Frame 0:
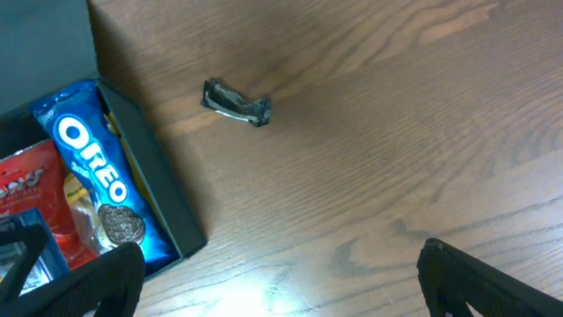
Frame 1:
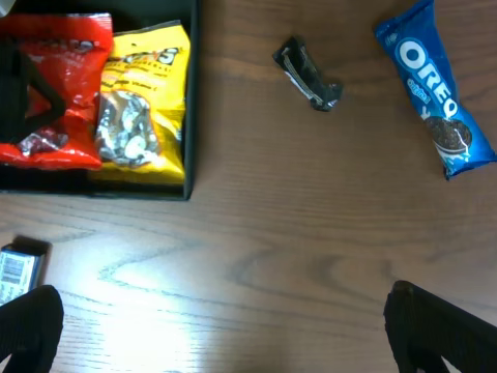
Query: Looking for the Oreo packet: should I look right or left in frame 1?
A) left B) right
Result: B) right
